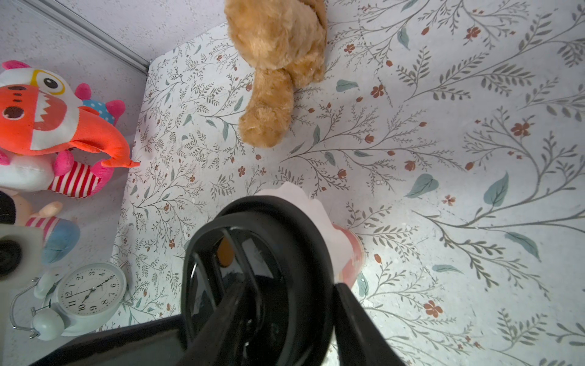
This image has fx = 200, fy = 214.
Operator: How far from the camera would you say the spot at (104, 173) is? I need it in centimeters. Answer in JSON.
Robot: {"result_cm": 47.9}
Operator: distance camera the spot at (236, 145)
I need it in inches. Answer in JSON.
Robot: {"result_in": 14.8}
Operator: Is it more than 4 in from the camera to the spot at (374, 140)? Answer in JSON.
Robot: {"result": true}
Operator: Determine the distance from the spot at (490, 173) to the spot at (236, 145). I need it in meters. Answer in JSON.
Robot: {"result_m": 0.348}
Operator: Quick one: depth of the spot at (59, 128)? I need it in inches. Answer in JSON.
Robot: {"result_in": 14.8}
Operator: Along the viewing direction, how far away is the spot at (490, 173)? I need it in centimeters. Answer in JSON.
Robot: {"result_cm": 20.2}
